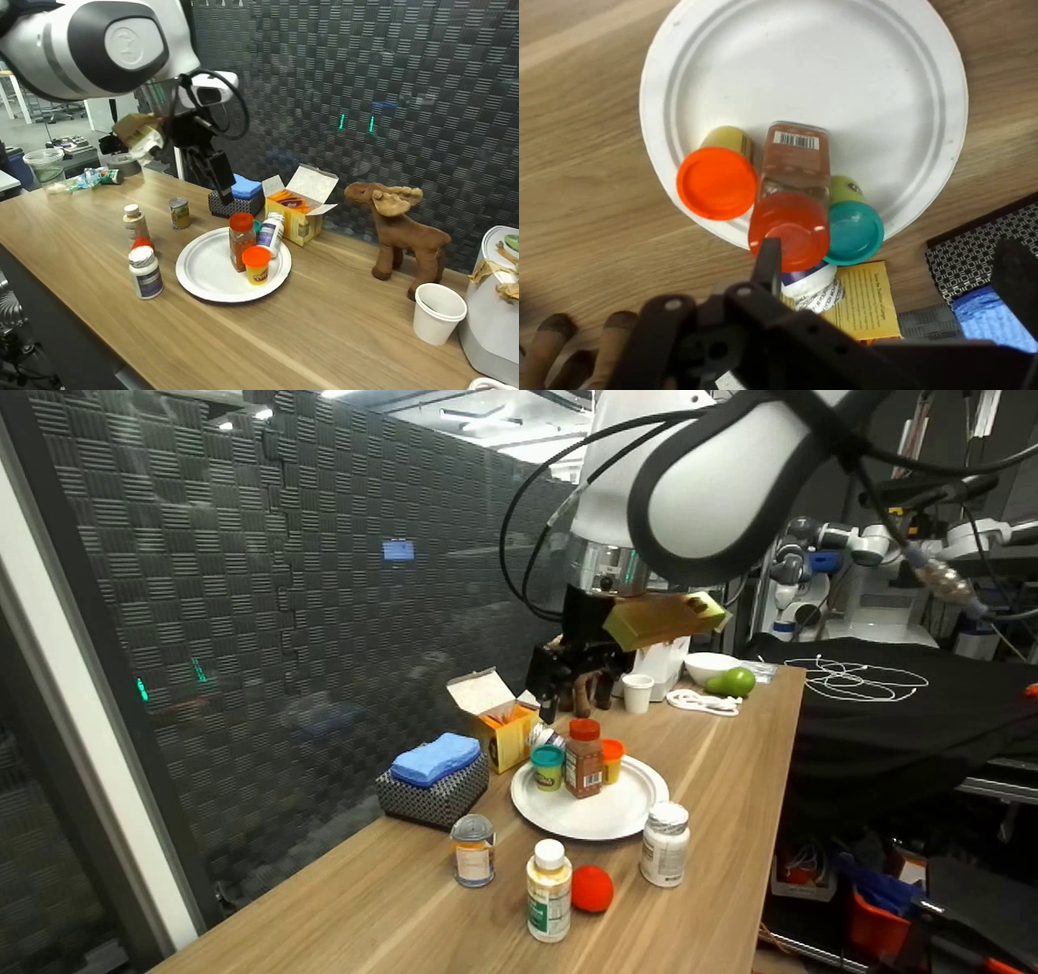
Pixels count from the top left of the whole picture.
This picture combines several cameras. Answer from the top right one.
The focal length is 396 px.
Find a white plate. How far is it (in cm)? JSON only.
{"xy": [883, 97], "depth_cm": 27.4}
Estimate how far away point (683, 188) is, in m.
0.249
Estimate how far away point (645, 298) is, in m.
0.385
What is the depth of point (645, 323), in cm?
10.0
